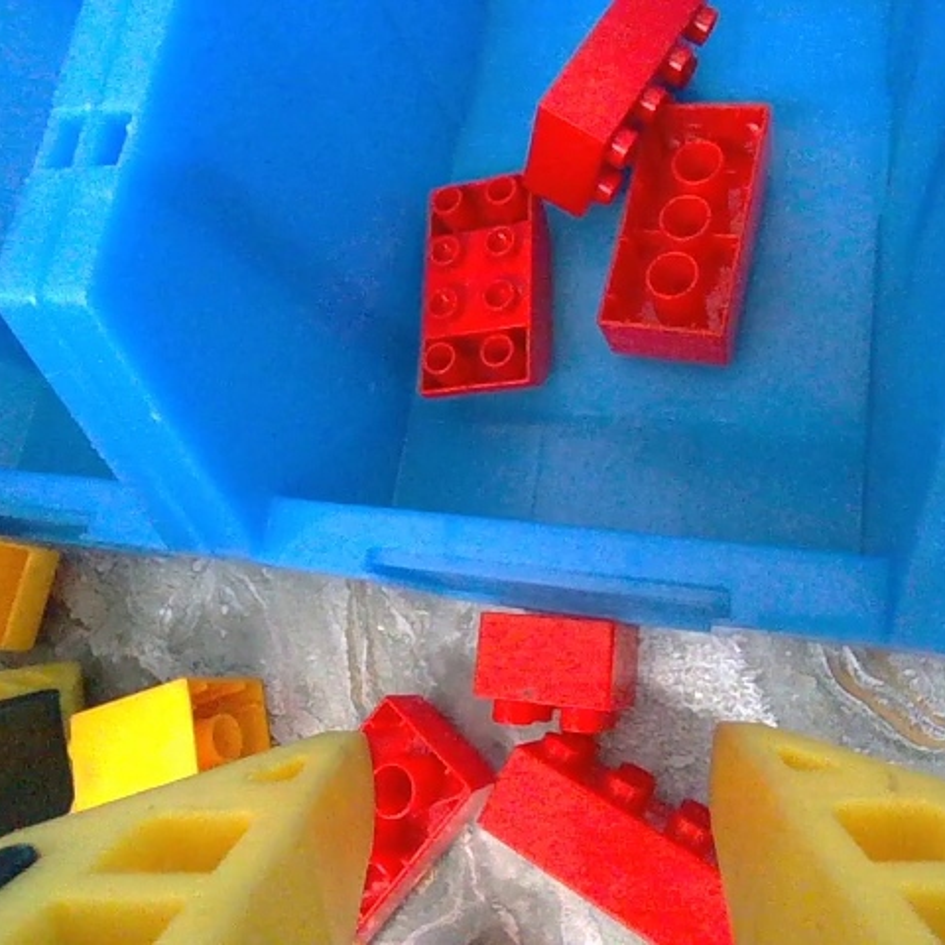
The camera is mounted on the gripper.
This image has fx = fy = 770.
[request] Were the yellow lego near (158, 737) and the red lego near (634, 58) swapped, would the camera then see the yellow lego near (158, 737) to the left or right of the red lego near (634, 58)?
[reply] right
[request] Suppose I rotate this shot 90° counterclockwise to make it portrait. Will the red lego near (634, 58) sit lower or higher in the frame than the yellow lego near (158, 737)?
[reply] higher
